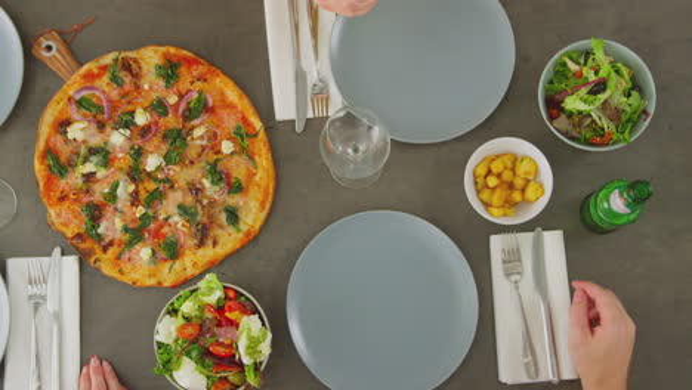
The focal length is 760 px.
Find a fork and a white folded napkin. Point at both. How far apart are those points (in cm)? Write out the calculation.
Fork: at (515, 279), depth ≈ 105.8 cm
White folded napkin: at (533, 309), depth ≈ 105.6 cm
Offset in the image plane ≈ 4.7 cm
Depth offset = 105.8 - 105.6 = 0.2 cm
Total distance = √(offset in the image plane² + depth offset²) = √(4.7² + 0.2²) = 4.7 cm
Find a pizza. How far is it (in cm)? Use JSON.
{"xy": [153, 164], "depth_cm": 110.7}
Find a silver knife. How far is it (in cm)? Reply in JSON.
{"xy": [544, 303], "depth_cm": 104.6}
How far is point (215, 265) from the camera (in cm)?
108.3
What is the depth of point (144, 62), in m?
1.123
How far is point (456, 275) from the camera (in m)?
1.053
